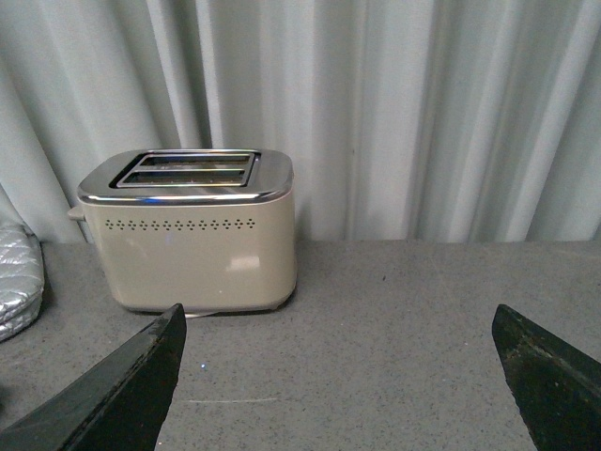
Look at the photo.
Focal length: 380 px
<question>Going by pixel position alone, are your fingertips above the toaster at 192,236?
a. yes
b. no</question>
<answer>b</answer>
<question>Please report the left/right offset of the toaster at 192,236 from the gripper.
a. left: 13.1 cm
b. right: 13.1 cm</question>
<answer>a</answer>
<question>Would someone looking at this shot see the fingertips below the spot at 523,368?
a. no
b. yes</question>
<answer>a</answer>
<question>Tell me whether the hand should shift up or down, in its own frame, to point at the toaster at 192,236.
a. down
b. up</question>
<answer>a</answer>
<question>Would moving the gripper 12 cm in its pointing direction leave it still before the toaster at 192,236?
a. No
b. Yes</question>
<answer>b</answer>
